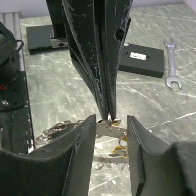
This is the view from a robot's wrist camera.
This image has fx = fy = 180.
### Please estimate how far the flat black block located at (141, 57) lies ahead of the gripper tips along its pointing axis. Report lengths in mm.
approx. 349 millimetres

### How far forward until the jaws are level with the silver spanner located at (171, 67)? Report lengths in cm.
approx. 34.1 centimetres

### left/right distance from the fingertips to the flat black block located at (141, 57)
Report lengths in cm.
7.2 centimetres to the right

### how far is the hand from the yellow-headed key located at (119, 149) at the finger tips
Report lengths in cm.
approx. 25.5 centimetres

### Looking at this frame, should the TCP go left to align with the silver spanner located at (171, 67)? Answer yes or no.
no

